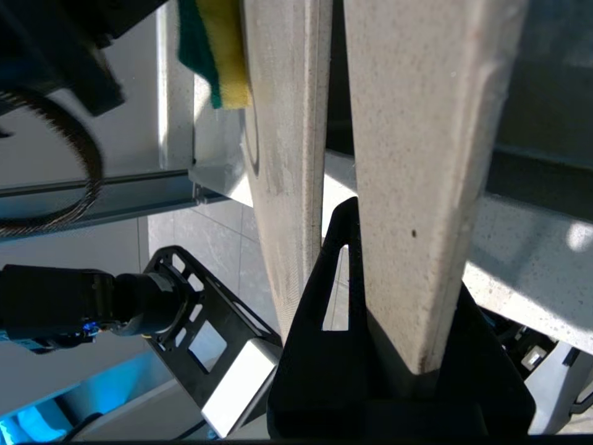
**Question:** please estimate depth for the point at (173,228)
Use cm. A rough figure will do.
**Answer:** 239 cm.

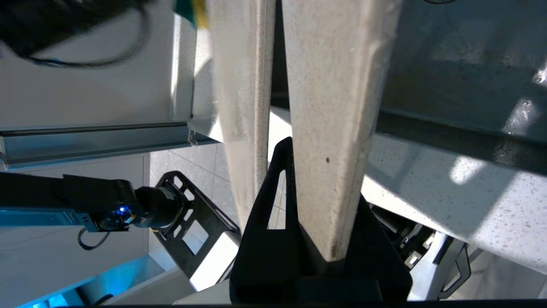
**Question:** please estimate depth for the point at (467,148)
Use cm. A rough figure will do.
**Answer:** 35 cm.

